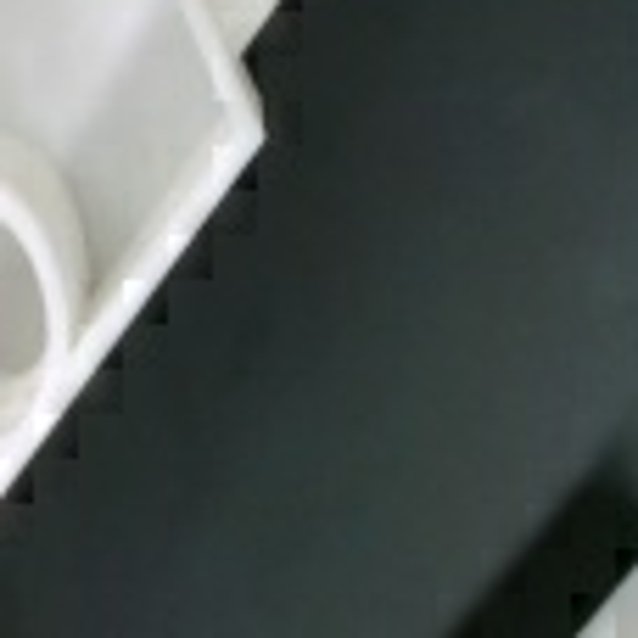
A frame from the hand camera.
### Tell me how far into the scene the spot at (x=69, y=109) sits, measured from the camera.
0.182 metres

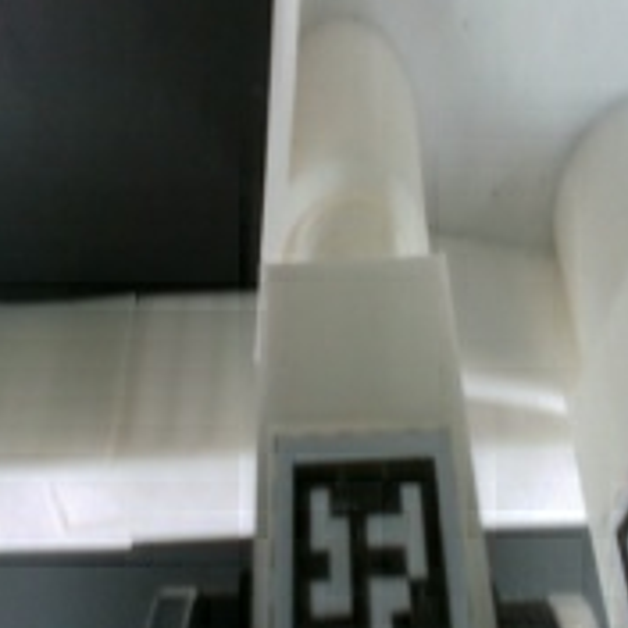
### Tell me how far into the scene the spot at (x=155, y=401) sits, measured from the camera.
0.147 metres

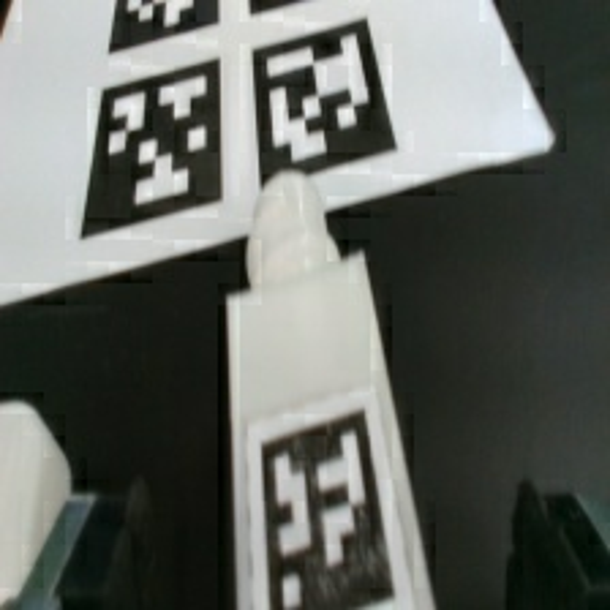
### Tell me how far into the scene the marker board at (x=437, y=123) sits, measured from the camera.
0.153 metres

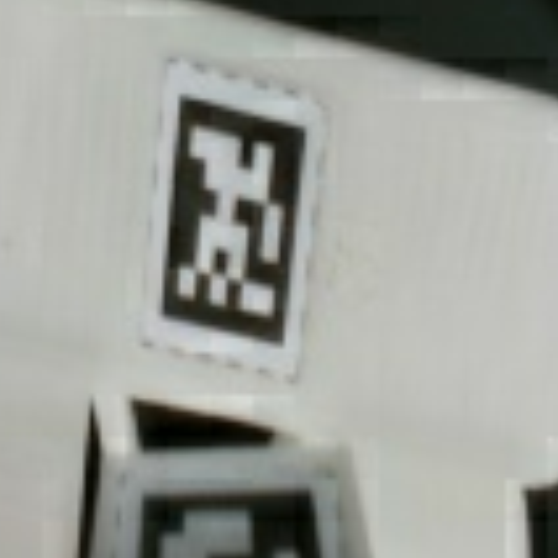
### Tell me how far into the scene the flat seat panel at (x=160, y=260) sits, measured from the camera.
0.132 metres

